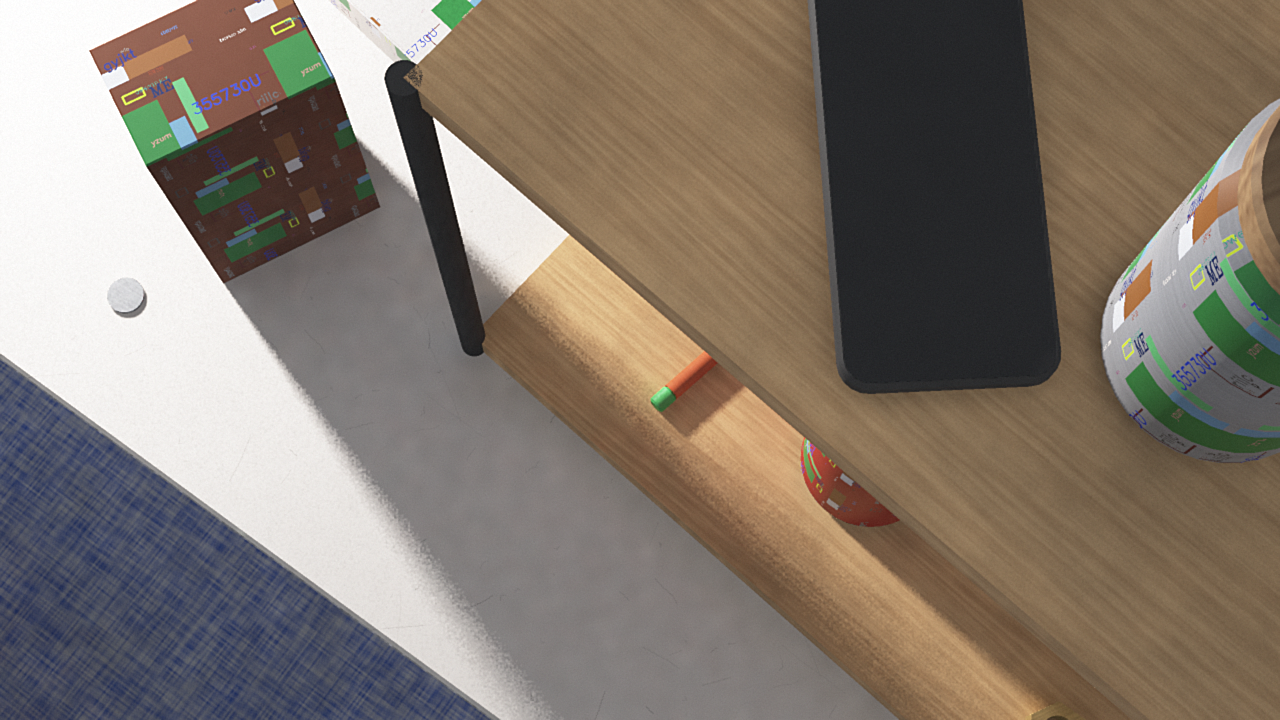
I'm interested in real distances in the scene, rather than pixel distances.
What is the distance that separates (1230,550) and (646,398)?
1.272 feet

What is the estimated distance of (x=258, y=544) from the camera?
94.5cm

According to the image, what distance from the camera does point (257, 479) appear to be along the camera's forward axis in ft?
3.125

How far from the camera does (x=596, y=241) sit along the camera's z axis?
635 mm

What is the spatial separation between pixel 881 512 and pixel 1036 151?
29.2 cm

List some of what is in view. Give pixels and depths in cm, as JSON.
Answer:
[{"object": "box", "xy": [239, 127], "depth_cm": 82.7}]

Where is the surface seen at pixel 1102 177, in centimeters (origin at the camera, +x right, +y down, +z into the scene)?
(15.4, -6.1, 64.2)

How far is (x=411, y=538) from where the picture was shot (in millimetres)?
946

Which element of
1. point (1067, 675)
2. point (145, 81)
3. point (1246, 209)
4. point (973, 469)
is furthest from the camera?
point (1067, 675)

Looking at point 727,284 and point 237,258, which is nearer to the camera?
point 727,284

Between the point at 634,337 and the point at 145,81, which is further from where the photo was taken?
the point at 634,337

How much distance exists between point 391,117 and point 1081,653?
1.734ft

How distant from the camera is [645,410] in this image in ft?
3.110

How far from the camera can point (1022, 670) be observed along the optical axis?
917 mm

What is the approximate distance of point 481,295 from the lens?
0.978m

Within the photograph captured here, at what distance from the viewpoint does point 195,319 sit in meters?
0.973

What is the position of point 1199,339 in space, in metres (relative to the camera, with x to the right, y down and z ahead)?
(0.155, -0.006, 0.536)

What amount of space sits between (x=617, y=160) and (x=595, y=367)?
0.319 metres
